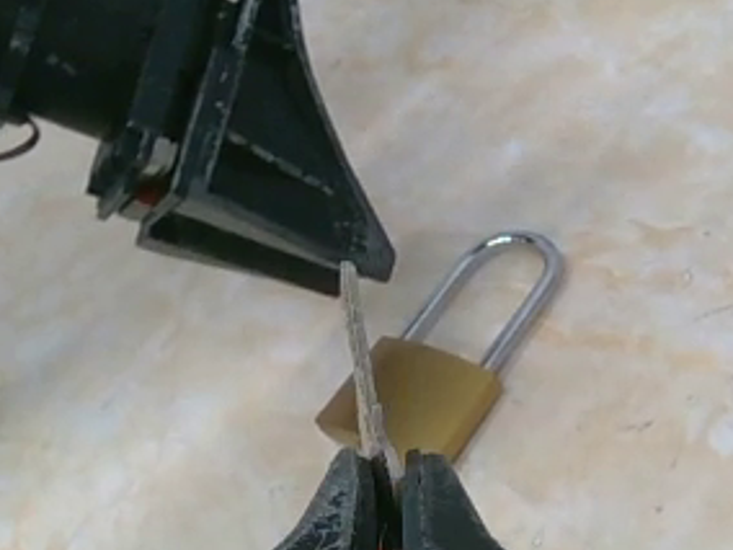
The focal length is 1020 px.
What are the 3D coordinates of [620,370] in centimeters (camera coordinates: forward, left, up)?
(35.7, -9.1, -3.4)

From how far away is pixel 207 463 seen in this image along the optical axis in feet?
1.331

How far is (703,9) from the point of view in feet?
1.589

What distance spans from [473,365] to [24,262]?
11.84 inches

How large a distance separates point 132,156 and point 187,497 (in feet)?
0.486

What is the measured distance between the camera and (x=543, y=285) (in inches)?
15.64

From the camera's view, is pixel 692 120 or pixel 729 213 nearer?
pixel 729 213

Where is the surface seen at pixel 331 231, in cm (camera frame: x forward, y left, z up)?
(34.3, 1.1, 1.4)

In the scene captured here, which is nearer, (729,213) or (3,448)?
(729,213)

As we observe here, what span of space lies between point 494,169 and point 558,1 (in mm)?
130

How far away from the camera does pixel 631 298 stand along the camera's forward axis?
378 mm

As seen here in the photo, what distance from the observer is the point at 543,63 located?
1.656 ft

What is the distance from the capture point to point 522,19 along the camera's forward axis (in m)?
0.540

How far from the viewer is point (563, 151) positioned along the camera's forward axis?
45.2 cm

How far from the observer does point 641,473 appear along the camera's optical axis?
1.065 feet

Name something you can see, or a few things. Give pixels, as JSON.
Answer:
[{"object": "thin metal key", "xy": [357, 344]}]

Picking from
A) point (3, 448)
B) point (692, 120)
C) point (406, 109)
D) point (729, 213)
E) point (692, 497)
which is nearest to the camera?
point (692, 497)

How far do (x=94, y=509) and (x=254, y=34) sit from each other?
20.6 cm
